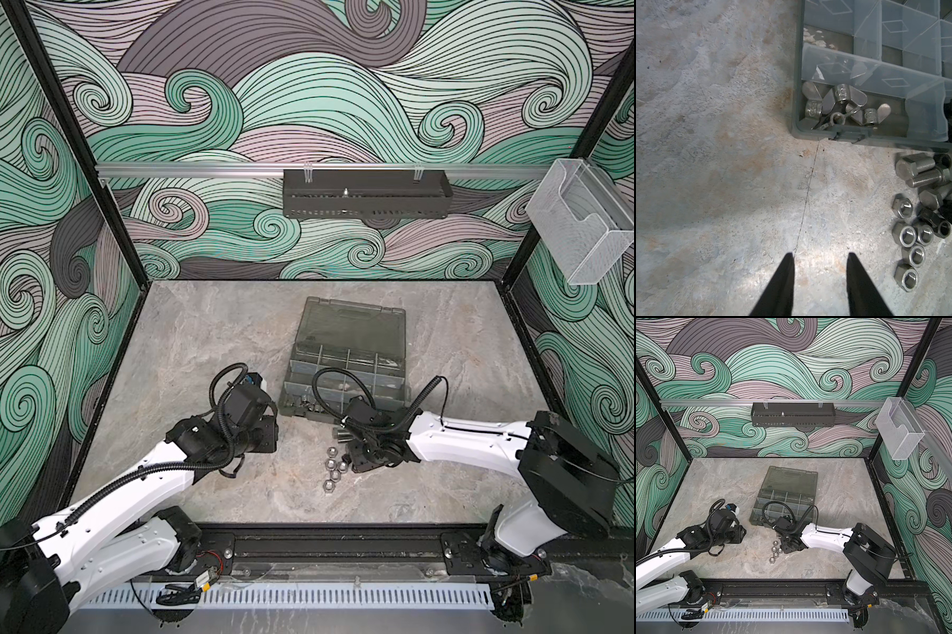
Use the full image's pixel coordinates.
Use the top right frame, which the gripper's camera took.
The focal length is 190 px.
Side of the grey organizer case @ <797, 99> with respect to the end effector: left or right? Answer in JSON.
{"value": "left"}

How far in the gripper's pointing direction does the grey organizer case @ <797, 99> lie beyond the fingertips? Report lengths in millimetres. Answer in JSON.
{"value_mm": 98}

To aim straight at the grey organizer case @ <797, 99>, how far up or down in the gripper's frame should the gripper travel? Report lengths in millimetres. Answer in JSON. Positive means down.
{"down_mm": -56}

